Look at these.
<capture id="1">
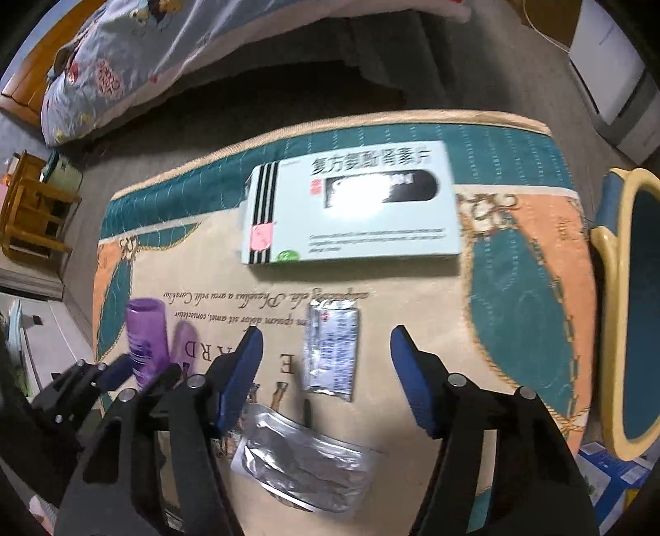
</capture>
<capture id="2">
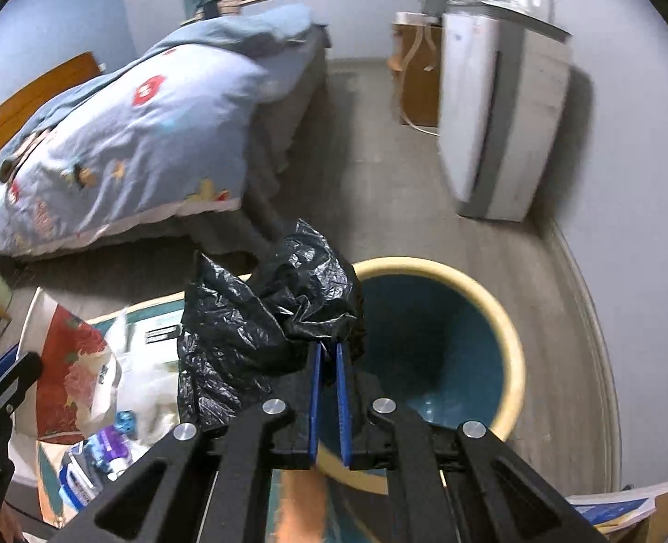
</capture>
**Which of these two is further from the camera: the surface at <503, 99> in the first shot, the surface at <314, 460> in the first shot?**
The surface at <503, 99> in the first shot.

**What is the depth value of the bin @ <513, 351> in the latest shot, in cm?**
25.1 cm.

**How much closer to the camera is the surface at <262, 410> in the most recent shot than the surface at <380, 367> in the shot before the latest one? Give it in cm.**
6.3 cm.

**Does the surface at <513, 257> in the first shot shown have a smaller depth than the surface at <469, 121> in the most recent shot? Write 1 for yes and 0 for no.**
1

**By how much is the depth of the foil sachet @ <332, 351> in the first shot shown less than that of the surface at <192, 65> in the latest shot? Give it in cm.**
22.0 cm.

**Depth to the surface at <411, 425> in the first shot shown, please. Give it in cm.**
12.5 cm.

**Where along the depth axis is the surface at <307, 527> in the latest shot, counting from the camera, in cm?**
18.6 cm.

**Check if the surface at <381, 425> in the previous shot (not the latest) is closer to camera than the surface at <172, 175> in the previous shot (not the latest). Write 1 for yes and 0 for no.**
1

